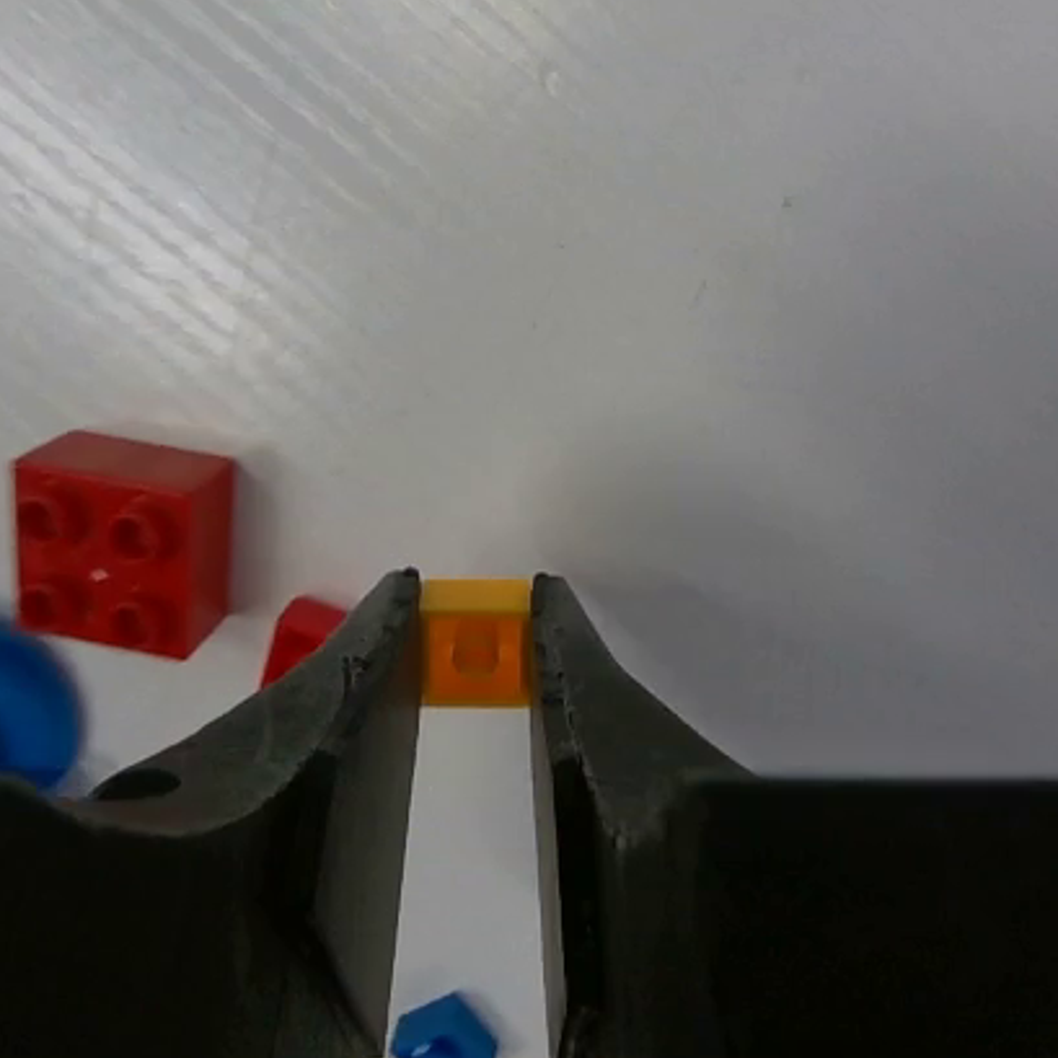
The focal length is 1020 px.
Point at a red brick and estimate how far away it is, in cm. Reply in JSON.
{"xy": [125, 541], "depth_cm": 16.8}
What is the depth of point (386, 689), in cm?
9.8
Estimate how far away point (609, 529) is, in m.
0.173
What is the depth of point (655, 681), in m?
0.181
